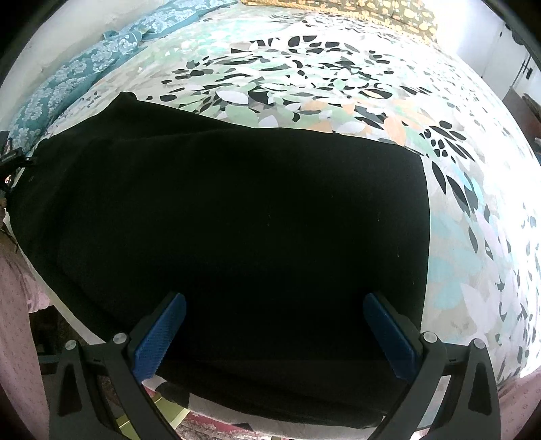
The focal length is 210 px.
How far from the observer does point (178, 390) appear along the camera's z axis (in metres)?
0.088

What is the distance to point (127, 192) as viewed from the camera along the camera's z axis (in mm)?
130

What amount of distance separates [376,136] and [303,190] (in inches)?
4.59

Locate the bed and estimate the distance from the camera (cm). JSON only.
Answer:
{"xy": [337, 78], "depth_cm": 22.9}

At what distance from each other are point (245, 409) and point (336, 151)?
16.8cm

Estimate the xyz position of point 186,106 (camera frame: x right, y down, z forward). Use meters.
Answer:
(-0.105, -0.152, 0.203)

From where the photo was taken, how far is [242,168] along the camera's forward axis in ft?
0.426

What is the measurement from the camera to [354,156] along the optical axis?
0.125m

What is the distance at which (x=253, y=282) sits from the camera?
110mm

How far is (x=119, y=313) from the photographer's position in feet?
0.340

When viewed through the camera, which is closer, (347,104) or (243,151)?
(243,151)

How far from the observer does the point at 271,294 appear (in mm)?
108

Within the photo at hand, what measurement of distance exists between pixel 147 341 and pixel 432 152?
0.278 m

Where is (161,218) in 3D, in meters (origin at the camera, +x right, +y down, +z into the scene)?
(-0.073, -0.009, 0.122)

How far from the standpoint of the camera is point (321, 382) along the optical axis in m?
0.090

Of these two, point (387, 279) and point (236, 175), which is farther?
point (236, 175)

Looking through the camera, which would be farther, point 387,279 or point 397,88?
point 397,88

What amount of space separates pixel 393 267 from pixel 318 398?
0.088 m
